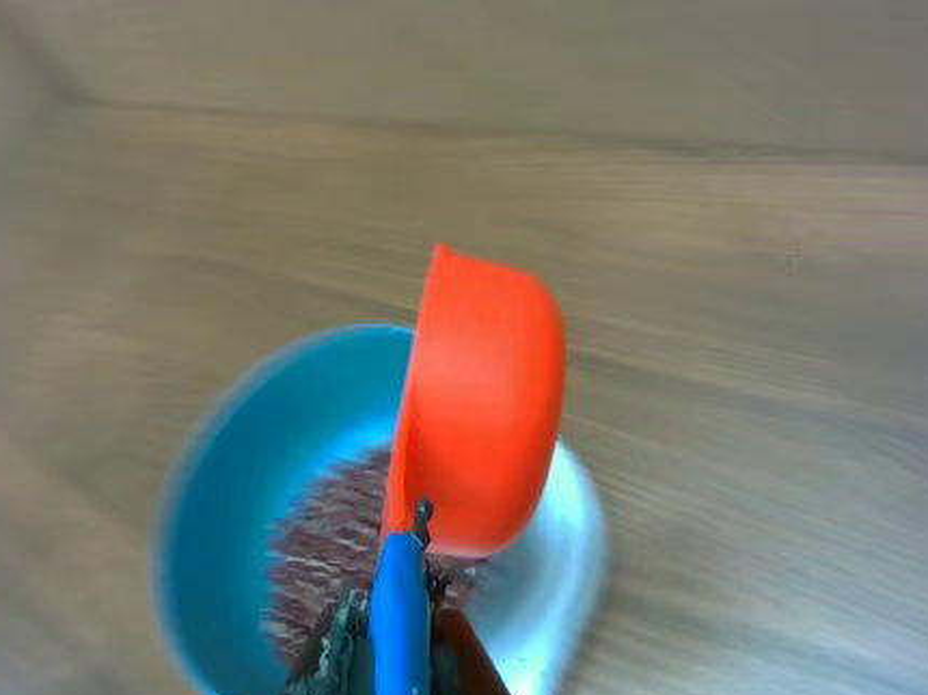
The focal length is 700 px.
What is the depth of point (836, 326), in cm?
34.1
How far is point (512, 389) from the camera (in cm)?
12.5
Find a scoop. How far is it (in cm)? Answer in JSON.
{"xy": [488, 359], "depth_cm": 12.6}
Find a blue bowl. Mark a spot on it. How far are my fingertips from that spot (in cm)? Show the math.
Where the fingertips would meet: pixel (415, 642), depth: about 9.5 cm
Blue bowl: pixel (305, 413), depth: about 34.7 cm
Forward = object depth - fingertip depth = 34.7 - 9.5 = 25.2 cm
Right of the fingertips: about -5.5 cm
Down from the fingertips: about -2.1 cm
Total distance = sqrt(forward^2 + right^2 + down^2) = sqrt(25.2^2 + (-5.5)^2 + (-2.1)^2) = 25.9 cm
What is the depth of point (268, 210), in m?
0.601
